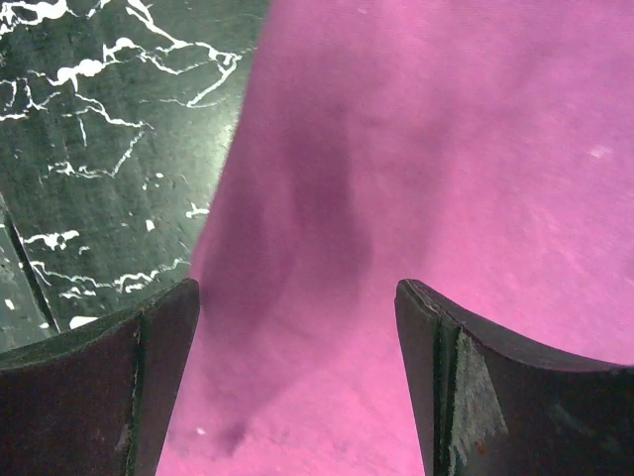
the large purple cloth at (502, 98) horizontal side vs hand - right
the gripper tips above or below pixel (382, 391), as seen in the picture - above
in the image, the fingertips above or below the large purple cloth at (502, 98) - below
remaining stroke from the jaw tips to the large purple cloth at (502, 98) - 68 millimetres
